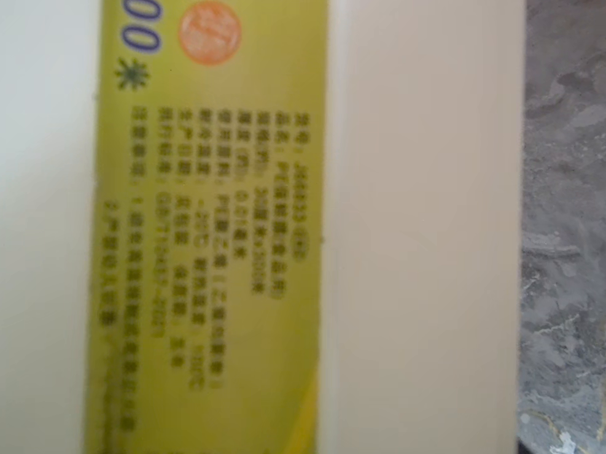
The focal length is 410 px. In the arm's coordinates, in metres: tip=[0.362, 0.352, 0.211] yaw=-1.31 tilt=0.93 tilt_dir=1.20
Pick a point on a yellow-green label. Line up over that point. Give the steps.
Yellow-green label: at (201, 27)
Going straight down, the gripper lands at: (518, 289)
Offset right in the picture ≈ 0.025 m (measured in the arm's xy plane; from this camera angle, the point appears left of the landing spot)
Offset up in the picture ≈ 0.069 m
Picture right, in the arm's axes = (cos(yaw), sin(yaw)) = (cos(-1.31), sin(-1.31)) = (0.258, -0.966)
Picture up, in the arm's axes = (-sin(yaw), cos(yaw)) = (0.966, 0.258)
Move = offset right × picture right + offset up × picture up = 0.025 × (0.258, -0.966) + 0.069 × (0.966, 0.258) = (0.073, -0.006) m
New position = tip + move = (0.362, 0.352) + (0.073, -0.006) = (0.435, 0.346) m
Length of the move = √(0.073² + (-0.006)²) = 0.073 m
Lined up before moving (within 0.02 m)? 0.073 ≥ 0.02, so no
